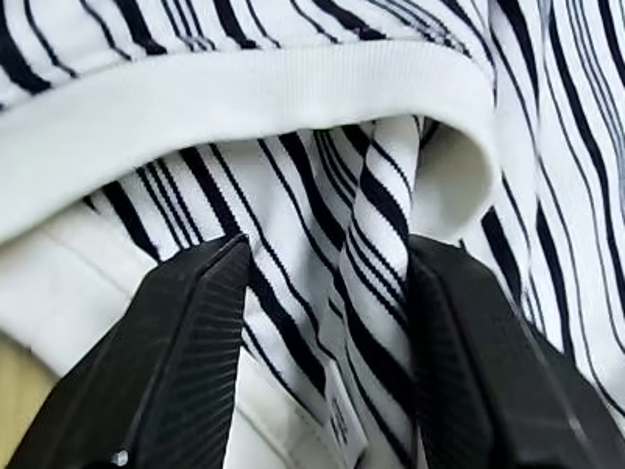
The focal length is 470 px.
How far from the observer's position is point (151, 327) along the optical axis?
67 millimetres

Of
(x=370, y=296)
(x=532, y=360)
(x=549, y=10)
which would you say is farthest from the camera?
(x=549, y=10)

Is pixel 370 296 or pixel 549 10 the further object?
pixel 549 10

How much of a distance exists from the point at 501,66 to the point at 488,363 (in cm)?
7.7

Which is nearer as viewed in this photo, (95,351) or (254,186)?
(95,351)

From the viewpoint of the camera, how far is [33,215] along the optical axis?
96 mm

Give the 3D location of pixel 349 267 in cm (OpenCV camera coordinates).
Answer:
(0.7, 0.6, 8.8)

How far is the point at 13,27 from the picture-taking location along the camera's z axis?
10.1 centimetres

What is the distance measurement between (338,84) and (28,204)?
0.066m

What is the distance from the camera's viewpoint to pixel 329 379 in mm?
98

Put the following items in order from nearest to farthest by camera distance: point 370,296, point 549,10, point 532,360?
point 532,360
point 370,296
point 549,10

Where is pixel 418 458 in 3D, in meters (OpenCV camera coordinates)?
(0.019, 0.040, 0.086)

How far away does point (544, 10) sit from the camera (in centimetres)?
11.3

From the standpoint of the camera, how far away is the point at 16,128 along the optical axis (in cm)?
9.8

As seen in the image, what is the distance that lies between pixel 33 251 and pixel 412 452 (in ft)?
0.276

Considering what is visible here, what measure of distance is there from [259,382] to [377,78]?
6.8 centimetres

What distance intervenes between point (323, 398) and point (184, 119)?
6.5 centimetres

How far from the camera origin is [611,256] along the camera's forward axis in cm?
11.8

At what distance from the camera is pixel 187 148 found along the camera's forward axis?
0.105 m

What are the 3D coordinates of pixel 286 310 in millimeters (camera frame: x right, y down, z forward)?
(-6, 17, 105)

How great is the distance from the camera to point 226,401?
0.279ft

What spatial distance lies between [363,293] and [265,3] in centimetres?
6.7

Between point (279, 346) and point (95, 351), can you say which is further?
point (279, 346)
